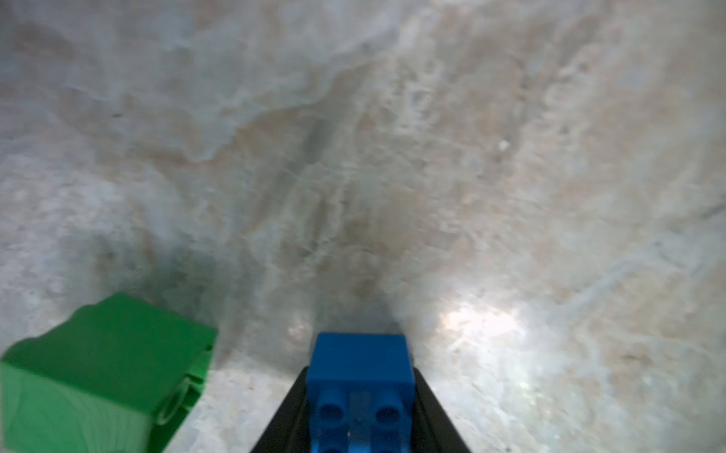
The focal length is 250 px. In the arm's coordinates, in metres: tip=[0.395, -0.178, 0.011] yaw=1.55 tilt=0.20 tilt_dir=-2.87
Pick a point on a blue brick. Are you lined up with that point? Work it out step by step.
Blue brick: at (360, 377)
Where the gripper would land: (358, 374)
Error right in the picture ~ 0.002 m
Error up in the picture ~ 0.016 m
Picture right, in the arm's axes = (cos(yaw), sin(yaw)) = (cos(1.55), sin(1.55)) = (0.021, 1.000)
Picture up, in the arm's axes = (-sin(yaw), cos(yaw)) = (-1.000, 0.021)
Move = error right * picture right + error up * picture up = 0.002 * (0.021, 1.000) + 0.016 * (-1.000, 0.021) = (-0.016, 0.002) m
Target = tip + move = (0.395, -0.178) + (-0.016, 0.002) = (0.379, -0.176) m
Distance to move = sqrt((-0.016)**2 + 0.002**2) = 0.016 m
Lined up (within 0.02 m)? 0.016 < 0.02, so yes
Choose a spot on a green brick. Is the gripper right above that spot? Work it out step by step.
Green brick: at (105, 372)
Where the gripper would land: (358, 374)
Error right in the picture ~ -0.069 m
Error up in the picture ~ 0.020 m
Picture right, in the arm's axes = (cos(yaw), sin(yaw)) = (cos(1.55), sin(1.55)) = (0.021, 1.000)
Picture up, in the arm's axes = (-sin(yaw), cos(yaw)) = (-1.000, 0.021)
Move = error right * picture right + error up * picture up = -0.069 * (0.021, 1.000) + 0.020 * (-1.000, 0.021) = (-0.021, -0.069) m
Target = tip + move = (0.395, -0.178) + (-0.021, -0.069) = (0.374, -0.247) m
Distance to move = sqrt((-0.021)**2 + (-0.069)**2) = 0.072 m
Lined up (within 0.02 m)? 0.072 >= 0.02, so no
